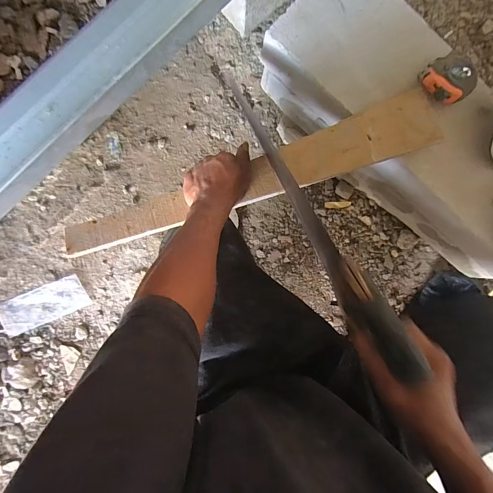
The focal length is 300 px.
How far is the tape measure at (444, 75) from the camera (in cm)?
46.4
